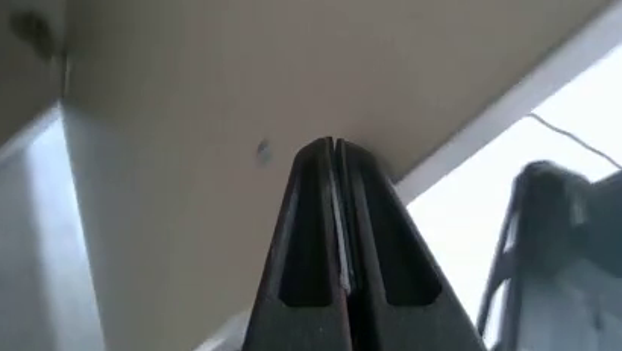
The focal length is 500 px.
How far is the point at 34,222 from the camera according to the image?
64.1 centimetres

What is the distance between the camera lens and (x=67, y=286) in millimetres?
637

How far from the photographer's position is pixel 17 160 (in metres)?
0.667

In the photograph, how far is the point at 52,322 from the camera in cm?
60.7

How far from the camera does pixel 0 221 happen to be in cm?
62.0

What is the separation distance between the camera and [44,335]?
597mm

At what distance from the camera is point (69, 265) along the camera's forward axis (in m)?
0.647

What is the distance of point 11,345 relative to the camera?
574 millimetres
